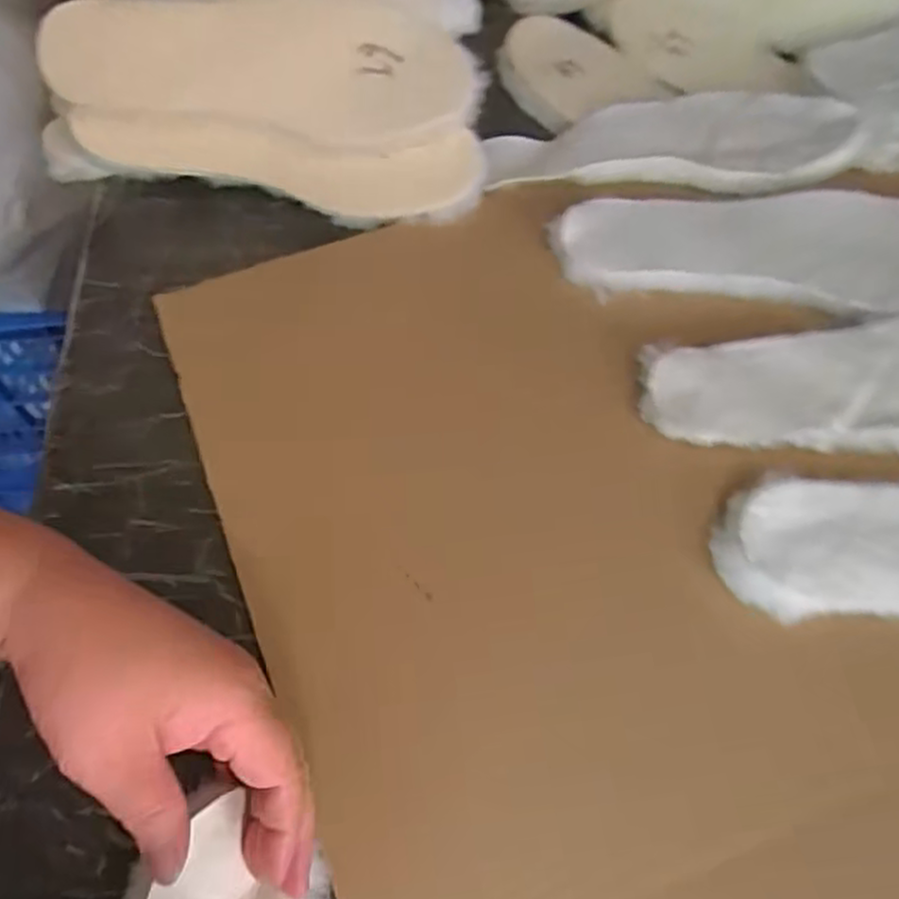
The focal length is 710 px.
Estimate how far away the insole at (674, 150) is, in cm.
51.8
